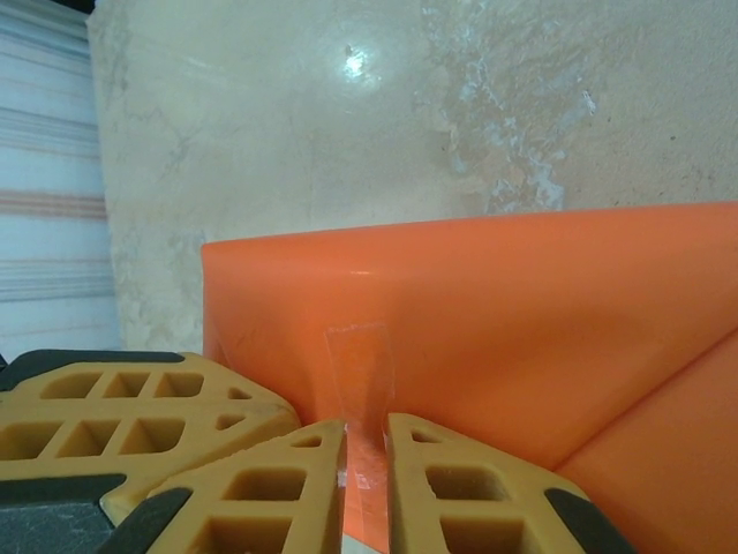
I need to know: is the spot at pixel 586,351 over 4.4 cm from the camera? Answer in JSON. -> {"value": true}
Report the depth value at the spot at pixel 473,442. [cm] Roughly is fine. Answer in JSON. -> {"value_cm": 8}
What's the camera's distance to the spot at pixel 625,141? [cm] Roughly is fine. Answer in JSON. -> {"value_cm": 20}
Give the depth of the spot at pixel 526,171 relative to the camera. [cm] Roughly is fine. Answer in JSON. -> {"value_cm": 23}
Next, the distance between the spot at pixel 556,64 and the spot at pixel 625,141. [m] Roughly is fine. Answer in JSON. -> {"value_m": 0.05}
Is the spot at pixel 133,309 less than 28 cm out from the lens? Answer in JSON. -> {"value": false}
